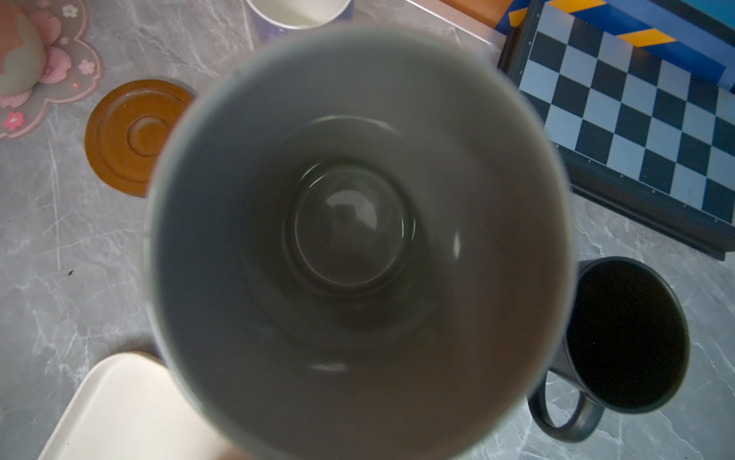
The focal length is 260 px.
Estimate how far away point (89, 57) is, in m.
0.264
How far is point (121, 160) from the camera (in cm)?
24.5
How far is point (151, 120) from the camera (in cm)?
25.4
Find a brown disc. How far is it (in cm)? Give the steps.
Location: (134, 117)
Opposite edges: (104, 182), (155, 80)
Size in pixels = sqrt((155 - 104)**2 + (182 - 80)**2) = 114 px
Physical size ~ 10.4 cm
Distance from the camera = focal length * physical size / size in pixels = 260 * 10.4 / 114 = 23.7 cm
